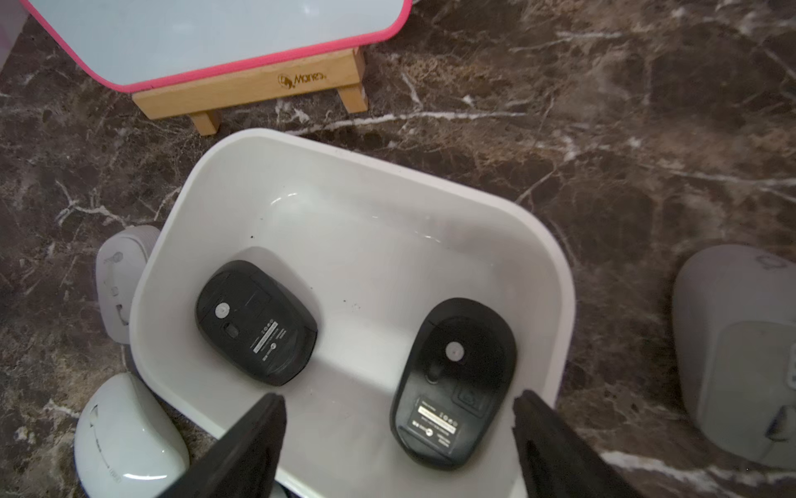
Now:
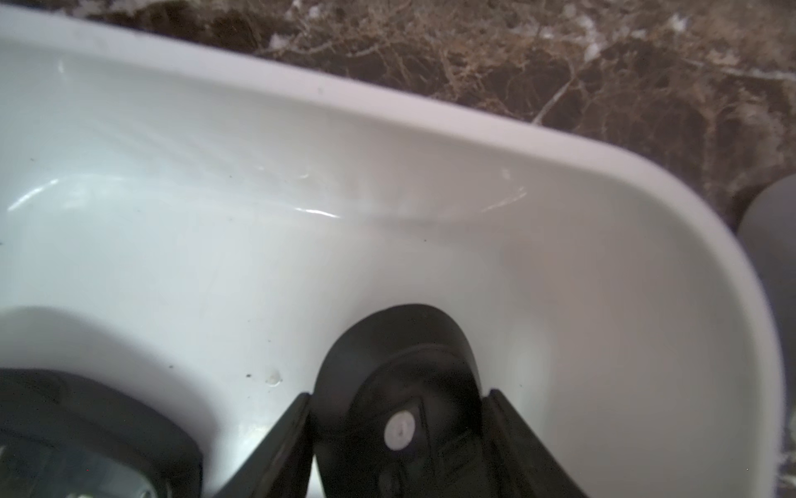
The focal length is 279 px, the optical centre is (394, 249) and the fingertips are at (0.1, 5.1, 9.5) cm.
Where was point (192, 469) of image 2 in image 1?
[314, 333]
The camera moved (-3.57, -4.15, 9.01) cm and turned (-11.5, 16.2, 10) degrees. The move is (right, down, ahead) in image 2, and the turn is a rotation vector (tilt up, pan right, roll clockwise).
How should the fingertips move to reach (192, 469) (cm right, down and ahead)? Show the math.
In image 1: (314, 333)
Lens distortion: small
Corrected for the turn = (314, 333) rotated by (11.5, -16.2, -10) degrees = (238, 302)
Disparity in y = 302 - 469 = -167 px
Pixels from centre = 302 - 249 = 53 px
Depth = (focal length × move down - pixels from centre × move ahead) / disparity = (279 × (-4.15) - 53 × 9.01) / (-167) = (-1157.85 - 477.53) / (-167) = -1635.38 / (-167) = 9.8 cm
Right of the camera ≈ -7.1 cm
Down from the camera ≈ 7.2 cm
Offset = (right, down, depth) - fingertips = (-7.1, 7.2, 9.8) - (0.1, 5.1, 9.5) = (-7.2, 2.1, 0.3) cm
Between the fingers? no
